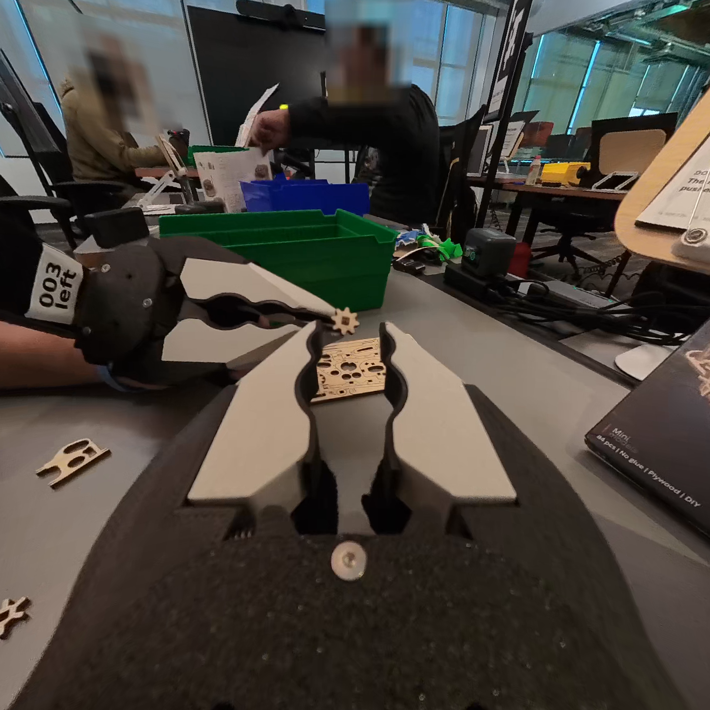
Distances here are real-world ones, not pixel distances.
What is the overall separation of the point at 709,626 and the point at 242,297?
10.88 inches

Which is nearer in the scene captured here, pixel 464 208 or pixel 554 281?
pixel 554 281

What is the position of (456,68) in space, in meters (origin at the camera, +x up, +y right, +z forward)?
(4.612, 1.633, 4.791)

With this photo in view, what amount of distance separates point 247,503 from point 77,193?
170.1 cm

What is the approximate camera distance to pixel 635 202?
27.4 centimetres

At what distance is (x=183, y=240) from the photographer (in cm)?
17.9

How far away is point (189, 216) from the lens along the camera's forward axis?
440 mm

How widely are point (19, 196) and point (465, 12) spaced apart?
6506mm

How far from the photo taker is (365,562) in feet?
0.165

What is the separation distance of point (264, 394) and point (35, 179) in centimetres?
552.6

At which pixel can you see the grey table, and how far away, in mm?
(499, 368), 307 mm

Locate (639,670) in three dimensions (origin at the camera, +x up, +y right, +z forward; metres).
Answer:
(-0.044, 0.040, 0.041)

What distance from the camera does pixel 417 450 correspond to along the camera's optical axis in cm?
7.3

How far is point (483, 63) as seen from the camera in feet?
16.135

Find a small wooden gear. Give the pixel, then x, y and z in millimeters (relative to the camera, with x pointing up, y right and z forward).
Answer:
[345, 321], at (18, -5, 156)

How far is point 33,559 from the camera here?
0.154 meters

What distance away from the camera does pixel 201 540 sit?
0.056 m

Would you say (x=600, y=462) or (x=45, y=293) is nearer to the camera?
(x=45, y=293)

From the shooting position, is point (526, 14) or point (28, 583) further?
point (526, 14)

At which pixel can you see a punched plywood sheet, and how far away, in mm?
(351, 371), 292 mm
